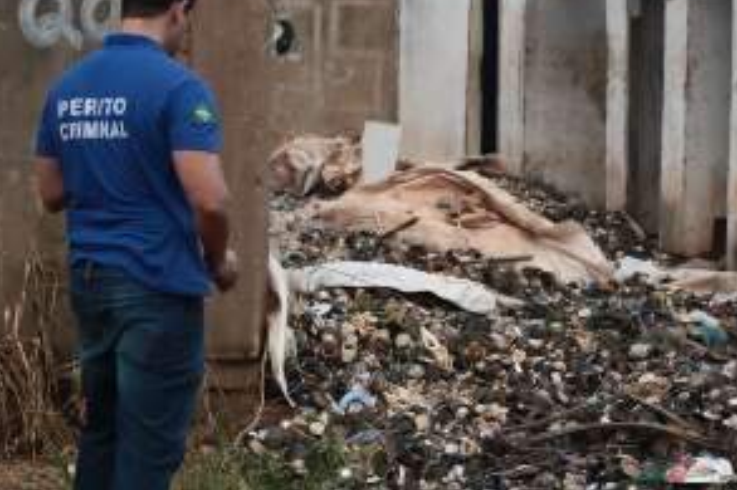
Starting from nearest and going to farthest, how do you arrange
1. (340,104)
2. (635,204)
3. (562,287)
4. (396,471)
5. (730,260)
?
(396,471), (562,287), (730,260), (635,204), (340,104)

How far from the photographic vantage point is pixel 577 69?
15.1 meters

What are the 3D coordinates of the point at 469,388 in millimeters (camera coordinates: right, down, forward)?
(440, 628, 6910)

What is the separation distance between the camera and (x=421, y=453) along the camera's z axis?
582cm

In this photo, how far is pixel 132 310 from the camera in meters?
4.11

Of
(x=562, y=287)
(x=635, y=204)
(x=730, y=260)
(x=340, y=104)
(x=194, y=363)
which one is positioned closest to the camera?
(x=194, y=363)

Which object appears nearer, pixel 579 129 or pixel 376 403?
pixel 376 403

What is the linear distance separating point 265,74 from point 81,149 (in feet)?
7.01

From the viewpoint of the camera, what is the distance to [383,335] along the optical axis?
7375 mm

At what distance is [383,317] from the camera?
25.0 feet

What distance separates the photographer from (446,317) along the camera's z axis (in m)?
8.06

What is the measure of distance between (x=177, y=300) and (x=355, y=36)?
1377 cm

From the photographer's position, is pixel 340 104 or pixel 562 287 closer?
pixel 562 287

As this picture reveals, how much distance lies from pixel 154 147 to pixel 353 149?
11.5 m

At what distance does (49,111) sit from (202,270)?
60cm

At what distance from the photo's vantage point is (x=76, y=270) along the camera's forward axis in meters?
4.23

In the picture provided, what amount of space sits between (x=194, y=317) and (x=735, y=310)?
5392 millimetres

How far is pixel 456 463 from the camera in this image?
5723mm

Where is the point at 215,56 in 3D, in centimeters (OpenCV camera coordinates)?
(-59, -73, 616)

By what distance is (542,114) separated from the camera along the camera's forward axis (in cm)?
1487

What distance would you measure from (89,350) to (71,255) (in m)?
0.26

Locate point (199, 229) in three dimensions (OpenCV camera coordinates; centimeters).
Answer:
(-43, -4, 414)
